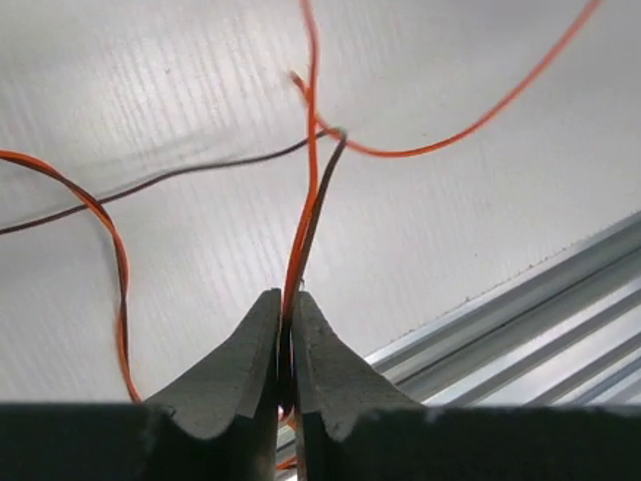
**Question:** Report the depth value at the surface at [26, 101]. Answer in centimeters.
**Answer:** 19.5 centimeters.

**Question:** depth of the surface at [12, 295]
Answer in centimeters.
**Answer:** 20.5 centimeters.

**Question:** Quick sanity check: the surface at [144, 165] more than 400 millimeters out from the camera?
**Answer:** Nope.

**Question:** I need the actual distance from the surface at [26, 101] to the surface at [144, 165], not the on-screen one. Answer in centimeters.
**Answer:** 4.7 centimeters.

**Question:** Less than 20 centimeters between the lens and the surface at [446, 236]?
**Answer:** Nope.

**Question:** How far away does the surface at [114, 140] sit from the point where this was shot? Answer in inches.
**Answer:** 8.3 inches.

